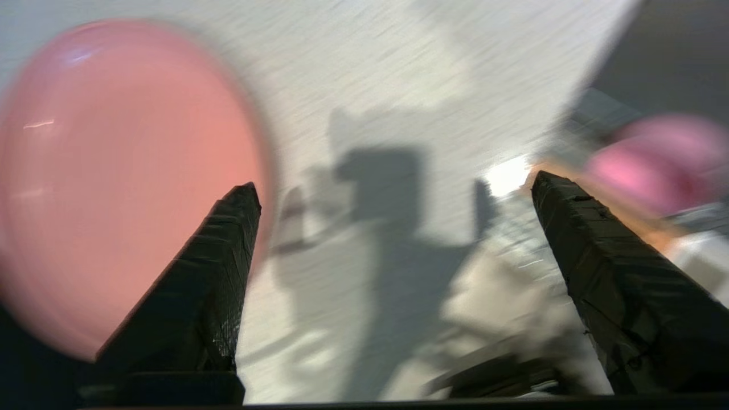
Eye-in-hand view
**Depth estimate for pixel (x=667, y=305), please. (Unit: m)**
0.070

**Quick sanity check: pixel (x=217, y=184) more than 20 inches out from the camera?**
no

